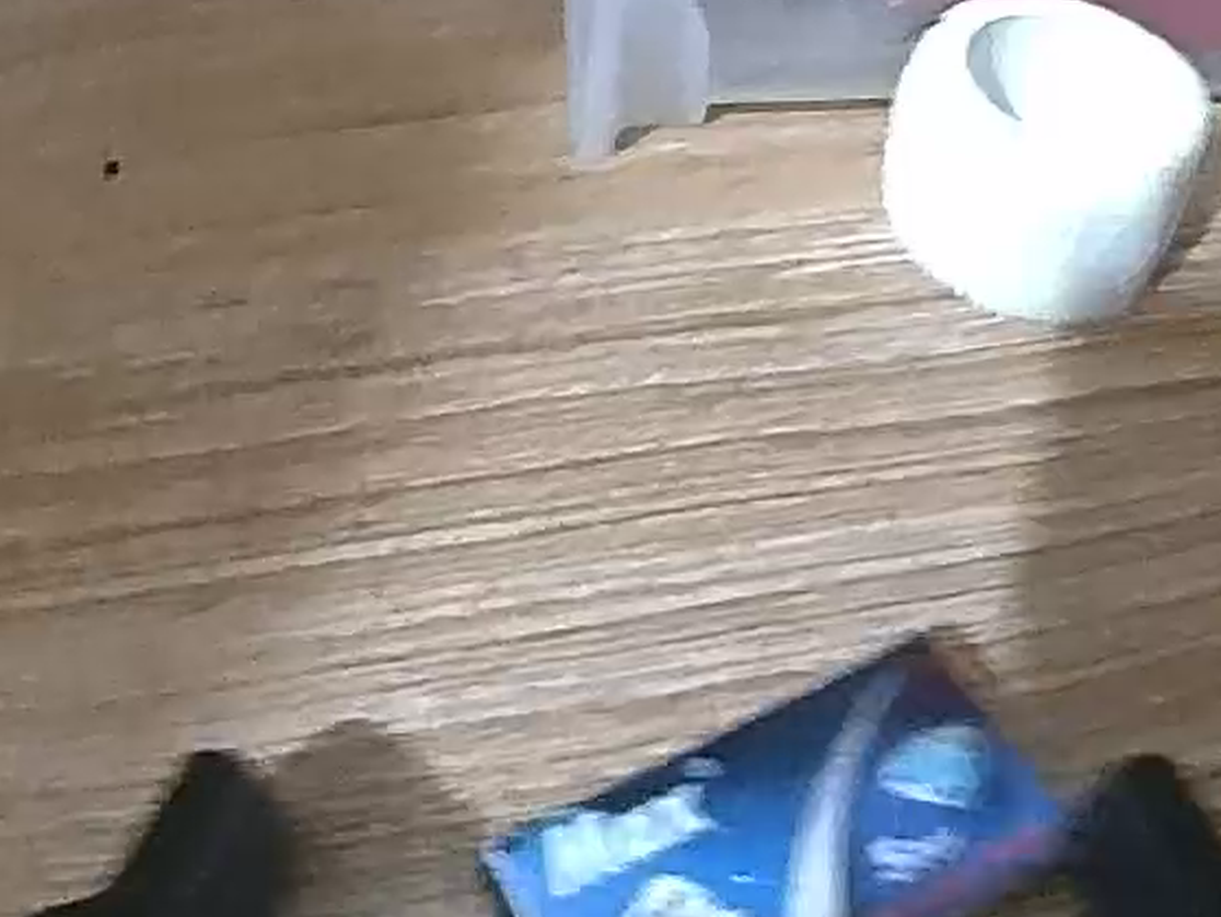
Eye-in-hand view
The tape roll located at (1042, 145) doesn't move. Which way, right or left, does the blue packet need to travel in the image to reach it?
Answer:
Right.
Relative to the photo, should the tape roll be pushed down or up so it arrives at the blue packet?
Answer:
Down.
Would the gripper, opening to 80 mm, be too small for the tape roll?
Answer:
Nope.
